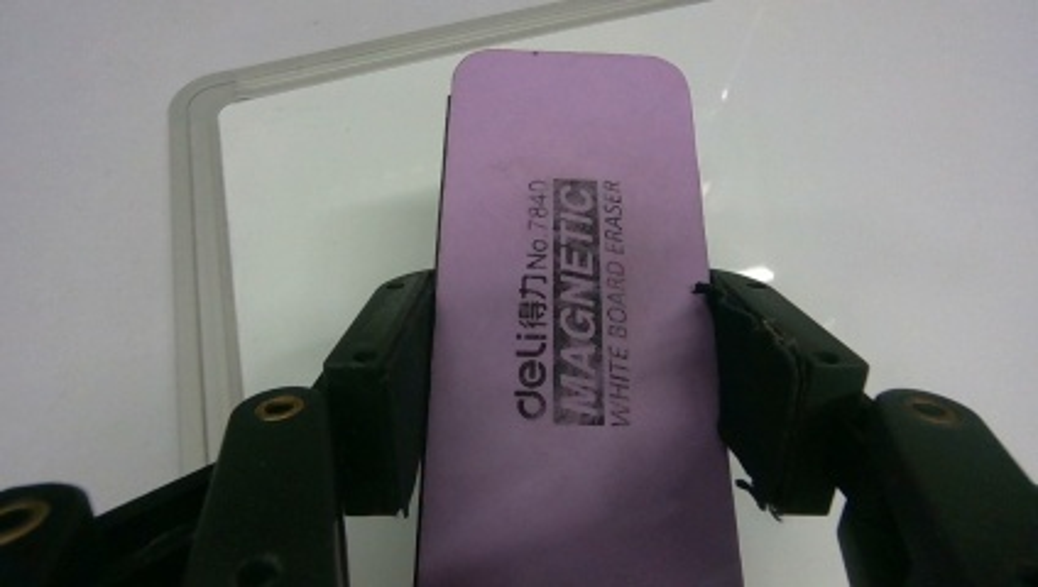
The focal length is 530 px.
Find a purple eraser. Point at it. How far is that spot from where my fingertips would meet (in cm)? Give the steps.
Where the fingertips would meet: at (564, 329), depth ≈ 11.4 cm
Purple eraser: at (578, 485), depth ≈ 7.7 cm
Ahead = object depth - fingertip depth = 7.7 - 11.4 = -3.7 cm
Right of the fingertips ≈ -0.1 cm
Down from the fingertips ≈ 2.0 cm
Total distance = sqrt(ahead^2 + right^2 + down^2) = sqrt((-3.7)^2 + (-0.1)^2 + 2.0^2) = 4.2 cm
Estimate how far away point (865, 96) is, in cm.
21.0
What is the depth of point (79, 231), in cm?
18.9
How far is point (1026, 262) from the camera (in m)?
0.174
